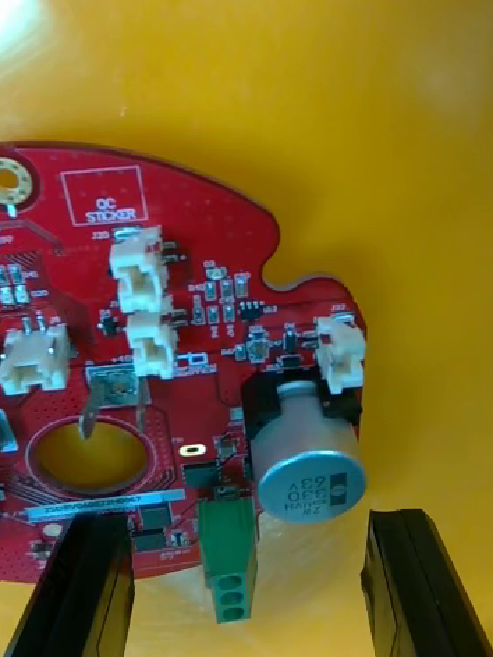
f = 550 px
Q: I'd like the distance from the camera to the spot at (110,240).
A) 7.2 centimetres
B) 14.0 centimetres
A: A)
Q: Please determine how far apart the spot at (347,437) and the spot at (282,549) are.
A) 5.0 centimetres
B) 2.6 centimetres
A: A)
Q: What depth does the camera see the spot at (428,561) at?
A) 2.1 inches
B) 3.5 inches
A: B)
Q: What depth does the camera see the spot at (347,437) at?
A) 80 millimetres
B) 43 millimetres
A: A)
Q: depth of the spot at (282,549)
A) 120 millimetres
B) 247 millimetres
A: A)
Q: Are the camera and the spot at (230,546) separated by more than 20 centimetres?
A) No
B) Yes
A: A)
